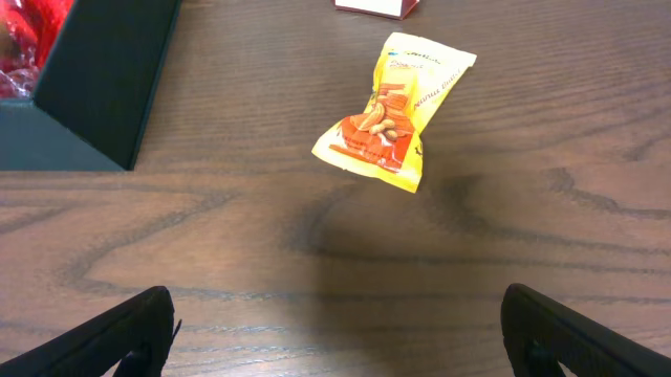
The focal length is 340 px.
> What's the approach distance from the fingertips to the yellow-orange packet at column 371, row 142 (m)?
Approx. 0.118 m.
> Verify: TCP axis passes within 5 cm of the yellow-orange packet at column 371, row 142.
Yes.
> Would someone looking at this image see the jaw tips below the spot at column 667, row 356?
No.
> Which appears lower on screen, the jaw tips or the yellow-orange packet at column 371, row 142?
The jaw tips.
